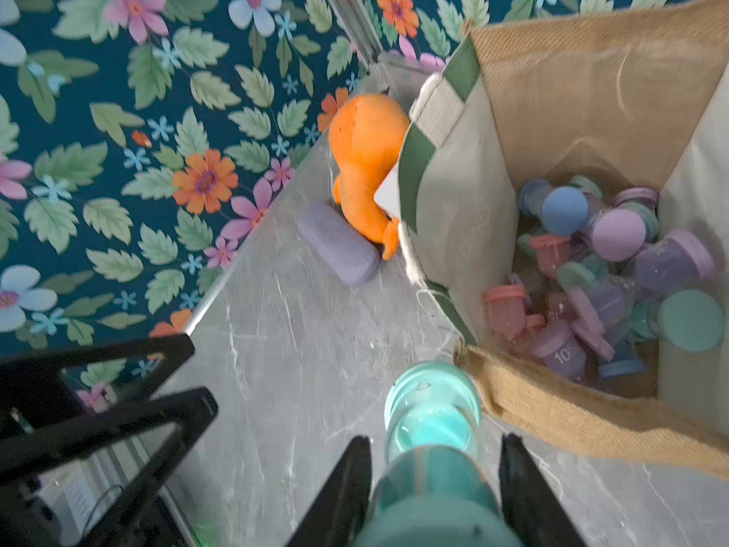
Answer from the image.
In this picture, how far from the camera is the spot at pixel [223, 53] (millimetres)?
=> about 538 mm
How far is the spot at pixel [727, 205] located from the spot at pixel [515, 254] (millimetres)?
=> about 198 mm
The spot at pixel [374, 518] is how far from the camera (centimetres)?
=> about 7.5 cm
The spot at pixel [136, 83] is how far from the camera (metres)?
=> about 0.493 m
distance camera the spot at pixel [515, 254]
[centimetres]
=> about 37.7 cm
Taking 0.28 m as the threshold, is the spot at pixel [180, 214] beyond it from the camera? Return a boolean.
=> true
